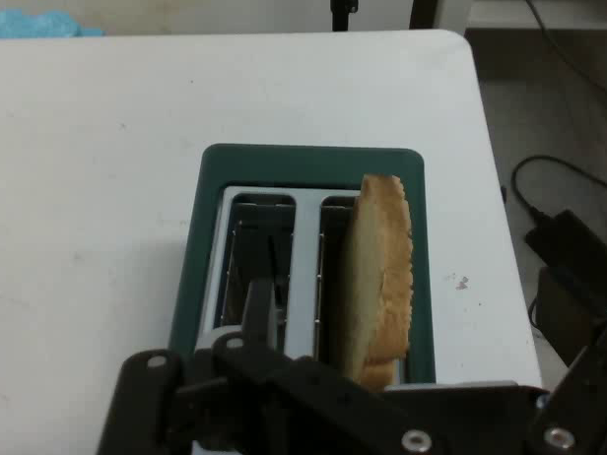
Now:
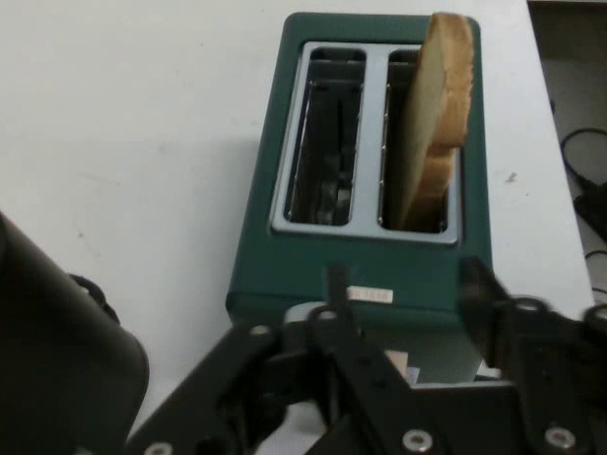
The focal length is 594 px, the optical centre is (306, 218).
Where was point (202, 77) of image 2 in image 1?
[125, 164]
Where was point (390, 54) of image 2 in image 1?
[322, 201]
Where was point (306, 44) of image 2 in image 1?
[227, 189]
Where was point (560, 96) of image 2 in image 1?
[511, 122]
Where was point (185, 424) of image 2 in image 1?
on the gripper
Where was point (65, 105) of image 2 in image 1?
out of view
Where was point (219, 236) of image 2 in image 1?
hidden
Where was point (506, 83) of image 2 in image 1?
[456, 167]
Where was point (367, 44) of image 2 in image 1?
[295, 190]
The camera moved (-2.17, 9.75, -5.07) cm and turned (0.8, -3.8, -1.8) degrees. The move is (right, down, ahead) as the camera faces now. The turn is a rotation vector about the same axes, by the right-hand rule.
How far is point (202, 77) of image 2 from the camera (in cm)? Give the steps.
Same point in image 1: (125, 164)
Lens distortion: small
Without the rotation = (125, 164) rotated by (-0.8, 3.8, 1.8) degrees = (169, 168)
Shift in y = 168 - 77 = 91 px
Pixels from centre = 168 - 218 = -50 px
Depth = (focal length * move down - pixels from centre * move ahead) / shift = (594 * 9.75 - (-50) * (-5.07)) / 91 = (5791.5 - 253.5) / 91 = 5538 / 91 = 60.9 cm
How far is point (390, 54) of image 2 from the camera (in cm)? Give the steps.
Same point in image 1: (322, 201)
Lens distortion: small
Without the rotation = (322, 201) rotated by (-0.8, 3.8, 1.8) degrees = (362, 210)
Shift in y = 210 - 54 = 156 px
Pixels from centre = 210 - 218 = -8 px
Depth = (focal length * move down - pixels from centre * move ahead) / shift = (594 * 9.75 - (-8) * (-5.07)) / 156 = (5791.5 - 40.56) / 156 = 5750.94 / 156 = 36.9 cm
